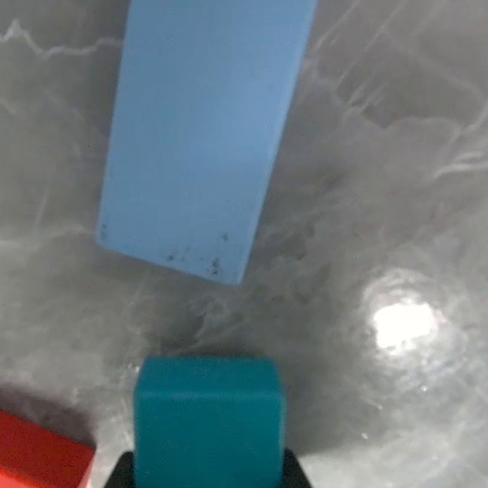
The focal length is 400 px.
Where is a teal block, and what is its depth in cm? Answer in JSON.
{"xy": [207, 404], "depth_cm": 7.8}
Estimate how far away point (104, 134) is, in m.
0.085
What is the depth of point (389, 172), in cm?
7.9
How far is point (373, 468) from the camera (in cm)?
9.9
